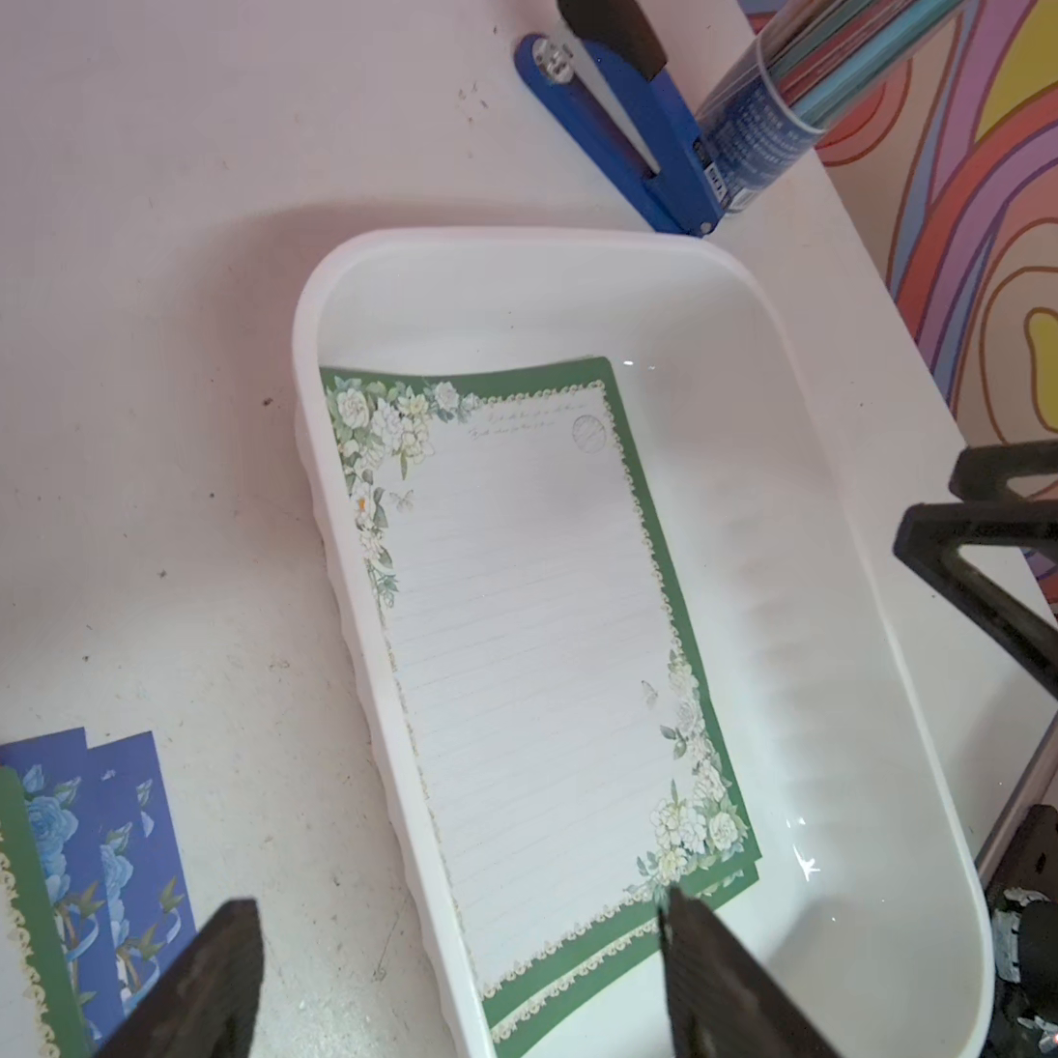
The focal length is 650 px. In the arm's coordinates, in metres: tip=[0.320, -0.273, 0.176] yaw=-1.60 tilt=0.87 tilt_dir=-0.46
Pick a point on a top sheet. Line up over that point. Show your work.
Top sheet: at (531, 684)
Where the gripper would land: (261, 845)
Gap right in the picture ≈ 0.112 m
Gap up in the picture ≈ 0.059 m
Picture right, in the arm's axes = (cos(yaw), sin(yaw)) = (cos(-1.60), sin(-1.60)) = (-0.029, -1.000)
Picture up, in the arm's axes = (-sin(yaw), cos(yaw)) = (1.000, -0.029)
Move = gap right × picture right + gap up × picture up = 0.112 × (-0.029, -1.000) + 0.059 × (1.000, -0.029) = (0.056, -0.114) m
New position = tip + move = (0.320, -0.273) + (0.056, -0.114) = (0.376, -0.387) m
Distance to move = √(0.056² + (-0.114)²) = 0.127 m
Lined up to begin with (within 0.02 m)? 0.127 ≥ 0.02, so no
